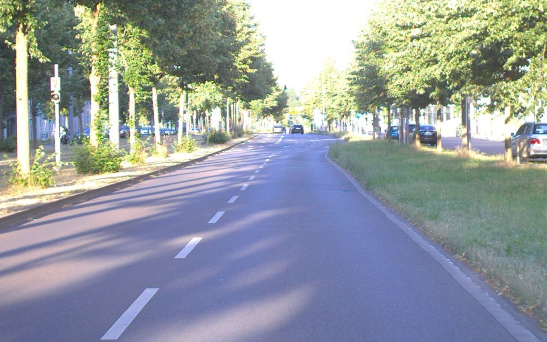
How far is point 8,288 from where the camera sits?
41.2 feet

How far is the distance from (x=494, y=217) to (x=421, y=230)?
1385 millimetres

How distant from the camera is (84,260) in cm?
1535

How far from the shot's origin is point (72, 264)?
583 inches

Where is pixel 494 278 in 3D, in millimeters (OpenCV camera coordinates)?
(2115, 1020, 13116)

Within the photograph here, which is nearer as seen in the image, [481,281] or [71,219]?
[481,281]

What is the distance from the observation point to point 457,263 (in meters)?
14.8

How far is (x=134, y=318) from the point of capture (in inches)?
425

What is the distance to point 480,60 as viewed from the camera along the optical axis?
38.6 meters

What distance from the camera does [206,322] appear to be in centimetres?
1060

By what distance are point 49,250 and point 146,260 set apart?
1.81 m

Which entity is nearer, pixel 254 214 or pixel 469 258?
pixel 469 258

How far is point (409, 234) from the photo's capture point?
61.5ft

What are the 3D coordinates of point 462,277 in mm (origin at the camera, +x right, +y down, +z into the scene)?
(1840, 1030, 13342)

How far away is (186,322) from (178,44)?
38982 millimetres

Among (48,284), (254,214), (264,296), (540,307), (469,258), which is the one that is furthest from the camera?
(254,214)

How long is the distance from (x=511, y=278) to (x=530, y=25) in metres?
18.2

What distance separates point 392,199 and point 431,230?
345 inches

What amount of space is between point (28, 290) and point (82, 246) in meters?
4.67

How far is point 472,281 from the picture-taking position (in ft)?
42.6

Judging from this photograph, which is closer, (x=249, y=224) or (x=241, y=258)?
(x=241, y=258)

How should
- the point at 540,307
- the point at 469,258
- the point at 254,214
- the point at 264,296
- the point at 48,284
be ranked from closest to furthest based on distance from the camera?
the point at 540,307 < the point at 264,296 < the point at 48,284 < the point at 469,258 < the point at 254,214

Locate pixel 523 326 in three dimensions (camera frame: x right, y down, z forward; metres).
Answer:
(1.87, 1.16, 10.22)
